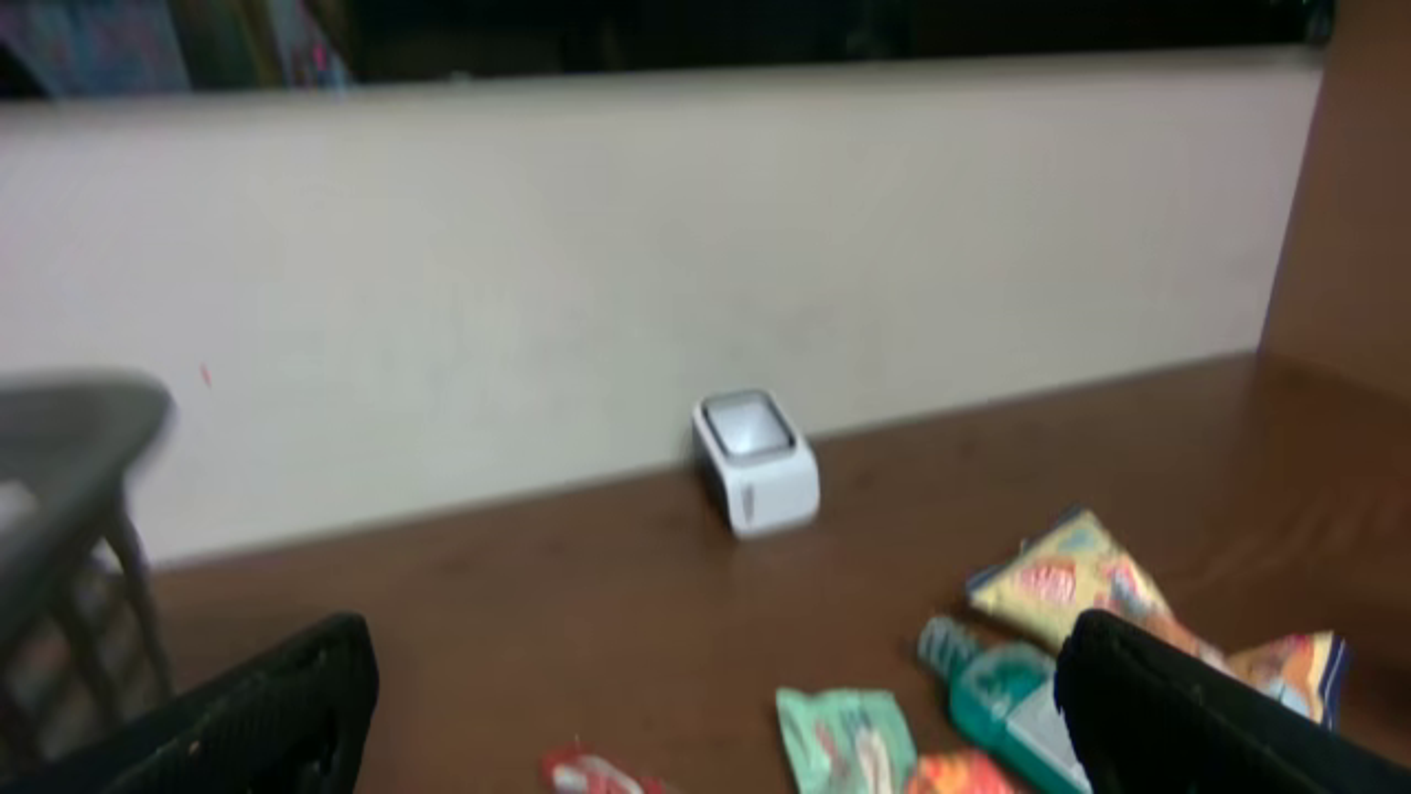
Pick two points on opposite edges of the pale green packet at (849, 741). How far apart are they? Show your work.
Real size ≈ 7.2 cm
Edges: (785, 741), (911, 741)
Size in the image = 911 − 785 = 126 px
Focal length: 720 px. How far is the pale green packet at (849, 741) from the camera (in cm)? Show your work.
Depth = focal length × real size / size in the image = 720 × 7.2 / 126 = 41.1 cm
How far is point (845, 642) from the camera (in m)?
0.510
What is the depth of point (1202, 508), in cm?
63.4
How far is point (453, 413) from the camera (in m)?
0.660
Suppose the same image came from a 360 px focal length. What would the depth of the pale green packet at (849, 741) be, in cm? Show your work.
Depth = focal length × real size / size in the image = 360 × 7.2 / 126 = 20.6 cm
